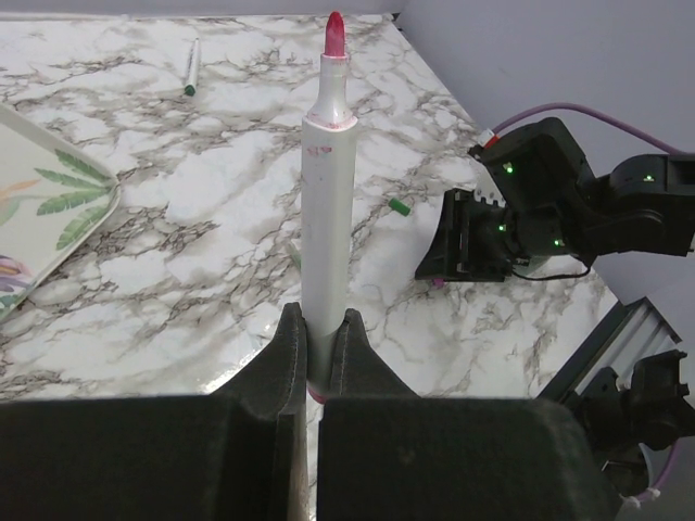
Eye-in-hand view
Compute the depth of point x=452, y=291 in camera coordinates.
57.2 cm.
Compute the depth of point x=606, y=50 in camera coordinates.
66.3 cm.
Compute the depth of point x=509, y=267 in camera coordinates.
48.3 cm.
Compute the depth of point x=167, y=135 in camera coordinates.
49.7 cm.
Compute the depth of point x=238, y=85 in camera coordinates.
58.5 cm.
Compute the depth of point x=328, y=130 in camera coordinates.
8.7 cm.
